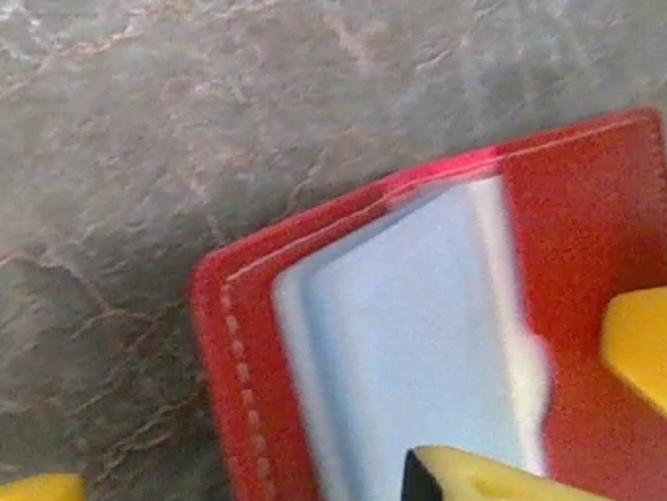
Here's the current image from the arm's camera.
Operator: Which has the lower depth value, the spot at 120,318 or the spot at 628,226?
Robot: the spot at 120,318
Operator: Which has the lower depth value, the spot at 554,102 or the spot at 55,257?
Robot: the spot at 55,257
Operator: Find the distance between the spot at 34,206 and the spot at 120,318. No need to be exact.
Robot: ~2 cm
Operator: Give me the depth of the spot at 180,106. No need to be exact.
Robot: ~12 cm
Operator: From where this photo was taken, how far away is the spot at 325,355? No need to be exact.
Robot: ~12 cm
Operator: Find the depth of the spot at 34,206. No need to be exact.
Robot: ~11 cm
